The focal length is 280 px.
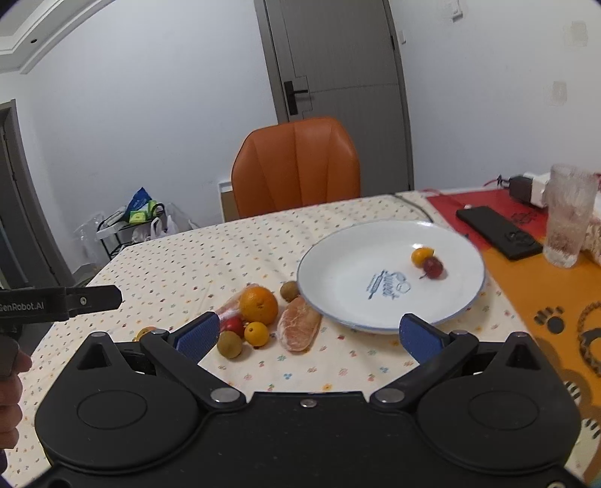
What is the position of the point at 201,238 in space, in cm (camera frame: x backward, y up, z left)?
(-55.9, 1.9, 22.5)

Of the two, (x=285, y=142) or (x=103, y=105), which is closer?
(x=285, y=142)

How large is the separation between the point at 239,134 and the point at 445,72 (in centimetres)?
137.1

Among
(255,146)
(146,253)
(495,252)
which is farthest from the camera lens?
(255,146)

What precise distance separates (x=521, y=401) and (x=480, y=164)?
4.083ft

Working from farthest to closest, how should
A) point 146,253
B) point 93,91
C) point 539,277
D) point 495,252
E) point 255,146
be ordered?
point 93,91, point 255,146, point 146,253, point 495,252, point 539,277

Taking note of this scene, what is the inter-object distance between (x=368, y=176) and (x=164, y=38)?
1.86 metres

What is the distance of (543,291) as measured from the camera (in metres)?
0.25

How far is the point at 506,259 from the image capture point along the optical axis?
12.41 inches

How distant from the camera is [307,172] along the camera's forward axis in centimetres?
103.8

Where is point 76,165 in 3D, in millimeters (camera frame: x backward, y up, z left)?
(-1778, 737, 2079)

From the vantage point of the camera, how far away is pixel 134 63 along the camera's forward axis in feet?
4.77

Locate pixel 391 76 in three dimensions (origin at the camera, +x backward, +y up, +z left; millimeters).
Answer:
(-1592, 1168, -568)

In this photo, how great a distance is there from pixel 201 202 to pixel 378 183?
1.33 meters

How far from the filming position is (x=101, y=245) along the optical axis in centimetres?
198.0

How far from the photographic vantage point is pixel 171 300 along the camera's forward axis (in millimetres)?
375

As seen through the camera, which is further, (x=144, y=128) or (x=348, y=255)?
(x=144, y=128)

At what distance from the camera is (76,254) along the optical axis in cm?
218.3

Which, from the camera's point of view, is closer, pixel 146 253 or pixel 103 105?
pixel 146 253

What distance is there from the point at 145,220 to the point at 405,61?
2138 mm

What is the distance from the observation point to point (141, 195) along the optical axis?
189.5 centimetres

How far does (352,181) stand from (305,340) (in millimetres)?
758

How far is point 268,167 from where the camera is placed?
103.7 cm
